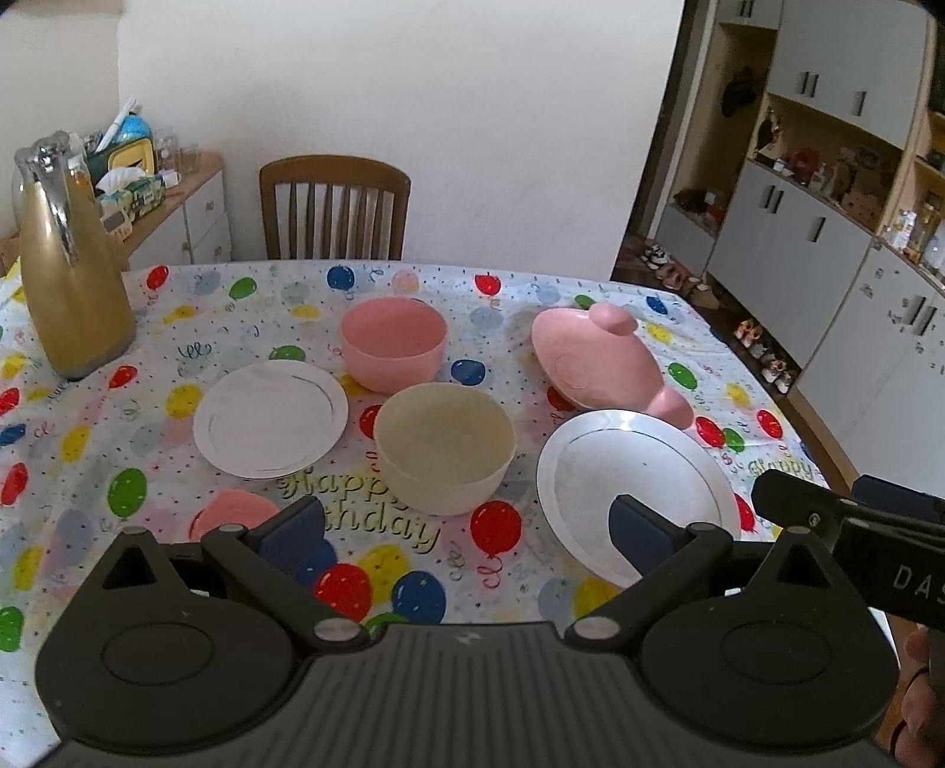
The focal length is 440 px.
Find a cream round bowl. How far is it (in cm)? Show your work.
Pixel: (444, 451)
Edge pixels: (439, 382), (454, 515)
Apparent span = √((454 - 439)² + (515 - 382)²) = 134 px
Real span ≈ 11.6 cm
Depth = focal length · real span / apparent span = 440 · 11.6 / 134 = 38.1 cm
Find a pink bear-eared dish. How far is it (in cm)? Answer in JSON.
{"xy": [596, 363], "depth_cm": 54.0}
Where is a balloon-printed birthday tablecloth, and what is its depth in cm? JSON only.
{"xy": [147, 436], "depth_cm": 35.3}
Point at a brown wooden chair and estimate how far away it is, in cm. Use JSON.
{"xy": [335, 207], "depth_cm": 117.1}
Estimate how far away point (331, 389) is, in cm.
43.1
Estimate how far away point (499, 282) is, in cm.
64.1
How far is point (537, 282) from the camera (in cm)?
66.4
